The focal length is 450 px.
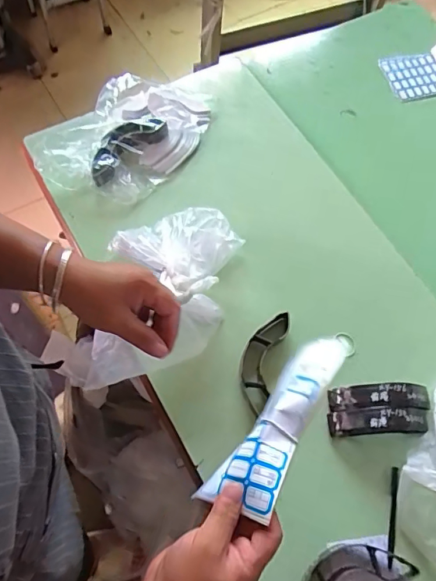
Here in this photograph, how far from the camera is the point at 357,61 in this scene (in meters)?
1.054

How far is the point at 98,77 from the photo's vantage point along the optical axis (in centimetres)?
193.3

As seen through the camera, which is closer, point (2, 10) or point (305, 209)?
point (305, 209)

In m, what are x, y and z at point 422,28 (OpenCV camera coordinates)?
(0.485, -0.619, 1.068)

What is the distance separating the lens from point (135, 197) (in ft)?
2.826

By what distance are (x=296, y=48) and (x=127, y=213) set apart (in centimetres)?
131.8

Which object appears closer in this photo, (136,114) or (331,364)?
(331,364)

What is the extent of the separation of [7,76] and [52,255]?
5.732 ft

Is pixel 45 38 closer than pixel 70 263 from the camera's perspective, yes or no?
No

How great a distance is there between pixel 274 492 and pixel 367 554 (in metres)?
0.373

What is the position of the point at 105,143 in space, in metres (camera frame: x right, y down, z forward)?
(-0.215, -0.280, 0.847)

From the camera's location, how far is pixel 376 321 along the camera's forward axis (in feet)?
2.621

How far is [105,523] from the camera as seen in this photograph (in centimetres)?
118.1

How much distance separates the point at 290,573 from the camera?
63.7 centimetres

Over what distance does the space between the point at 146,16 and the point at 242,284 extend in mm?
1670

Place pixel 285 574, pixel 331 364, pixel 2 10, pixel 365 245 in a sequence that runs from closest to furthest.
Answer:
pixel 331 364
pixel 285 574
pixel 365 245
pixel 2 10

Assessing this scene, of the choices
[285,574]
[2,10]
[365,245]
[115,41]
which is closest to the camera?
[285,574]

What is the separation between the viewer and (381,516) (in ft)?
2.227

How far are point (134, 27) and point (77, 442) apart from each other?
1788mm

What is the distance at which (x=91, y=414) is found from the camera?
36.47 inches

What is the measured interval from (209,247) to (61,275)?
0.332m

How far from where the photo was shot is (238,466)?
0.418 meters

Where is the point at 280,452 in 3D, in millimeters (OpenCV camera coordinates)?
(58, 150, 415)
